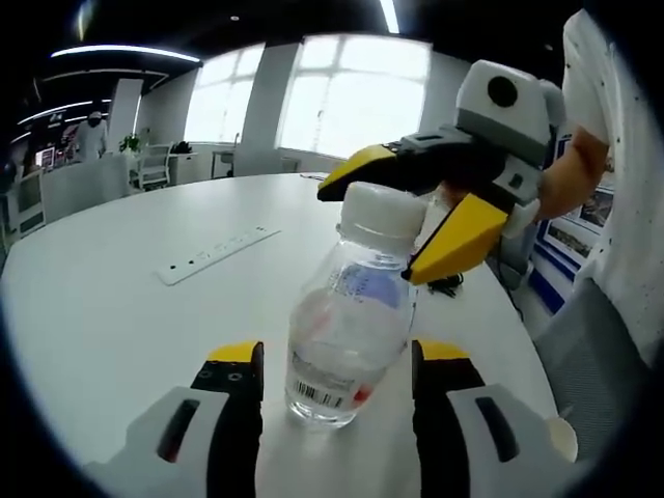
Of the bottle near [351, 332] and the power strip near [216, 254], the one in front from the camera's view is the bottle.
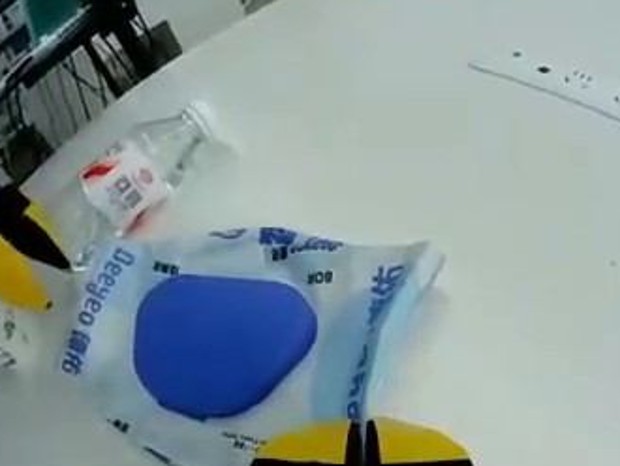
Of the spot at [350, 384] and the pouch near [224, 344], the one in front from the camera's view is the spot at [350, 384].
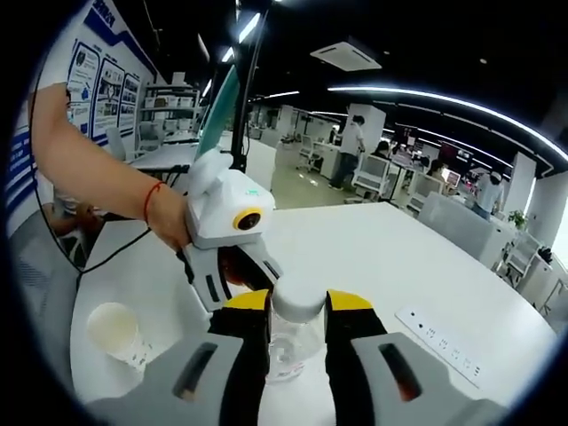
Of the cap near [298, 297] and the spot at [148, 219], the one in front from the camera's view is the cap near [298, 297].
